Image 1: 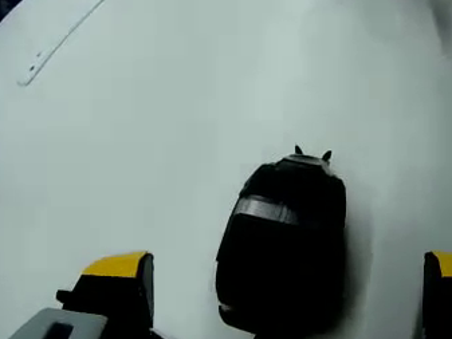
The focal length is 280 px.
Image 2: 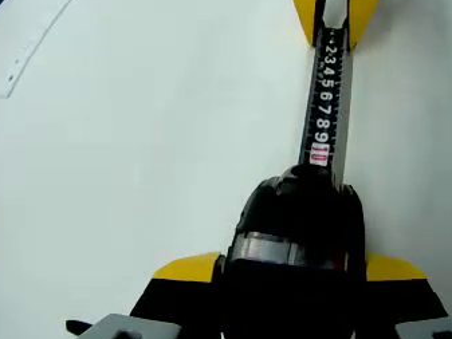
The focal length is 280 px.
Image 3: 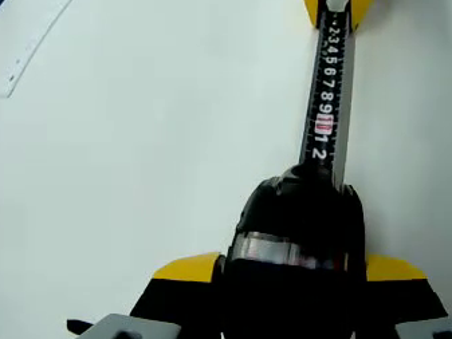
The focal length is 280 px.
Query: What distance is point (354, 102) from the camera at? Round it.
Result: It's roughly 18 cm from the lens.
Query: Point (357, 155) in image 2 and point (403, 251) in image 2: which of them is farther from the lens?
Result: The more distant is point (357, 155) in image 2.
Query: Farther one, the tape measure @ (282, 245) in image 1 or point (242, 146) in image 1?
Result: Point (242, 146) in image 1 is the more distant one.
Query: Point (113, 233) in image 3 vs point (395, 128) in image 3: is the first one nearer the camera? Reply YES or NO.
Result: NO
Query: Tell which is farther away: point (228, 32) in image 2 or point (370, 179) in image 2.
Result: Probably point (228, 32) in image 2.
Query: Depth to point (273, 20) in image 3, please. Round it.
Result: Point (273, 20) in image 3 sits about 23 cm away.
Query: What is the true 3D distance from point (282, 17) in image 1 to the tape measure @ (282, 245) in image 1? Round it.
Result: Best guess: 28 cm.
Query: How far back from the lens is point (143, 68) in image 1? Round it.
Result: About 30 cm.
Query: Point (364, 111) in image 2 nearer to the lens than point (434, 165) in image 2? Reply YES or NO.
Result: NO
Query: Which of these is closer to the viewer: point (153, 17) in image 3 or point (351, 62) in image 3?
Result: That would be point (351, 62) in image 3.
